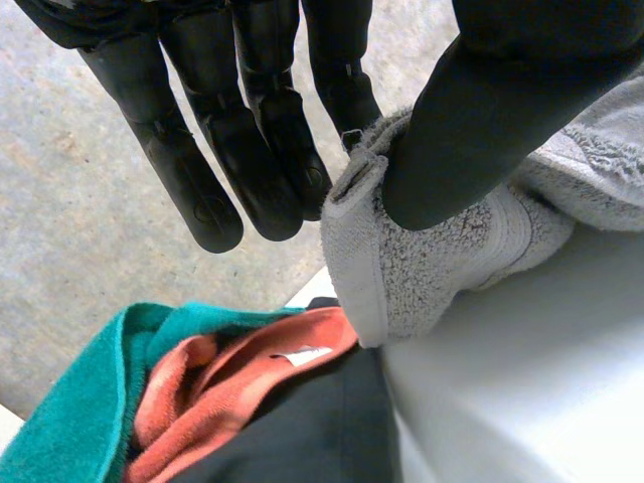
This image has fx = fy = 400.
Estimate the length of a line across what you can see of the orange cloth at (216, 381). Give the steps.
Real size: about 18.3 cm
Endpoints: (134, 444), (313, 310)
Apparent size = sqrt((313 - 134)^2 + (444 - 310)^2) = 224 px
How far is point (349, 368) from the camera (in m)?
0.339
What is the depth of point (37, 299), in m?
0.570
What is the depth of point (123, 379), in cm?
30.3
